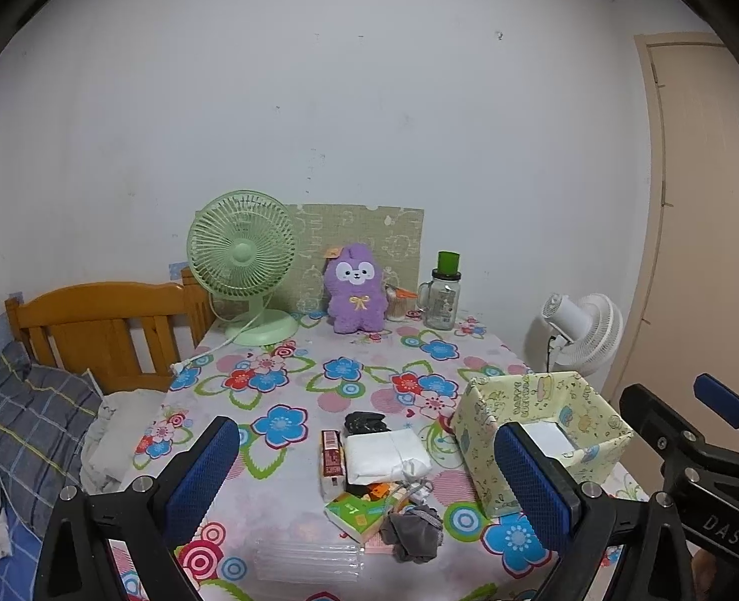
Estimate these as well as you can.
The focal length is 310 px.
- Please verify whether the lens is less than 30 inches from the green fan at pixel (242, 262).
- Yes.
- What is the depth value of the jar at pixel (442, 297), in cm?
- 72.2 centimeters.
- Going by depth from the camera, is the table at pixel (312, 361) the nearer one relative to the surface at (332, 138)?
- Yes.
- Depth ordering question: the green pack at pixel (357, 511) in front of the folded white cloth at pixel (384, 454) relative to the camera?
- Yes.
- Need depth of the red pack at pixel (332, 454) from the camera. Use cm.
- 29.9 centimeters.
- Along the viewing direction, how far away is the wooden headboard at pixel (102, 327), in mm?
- 660 millimeters.
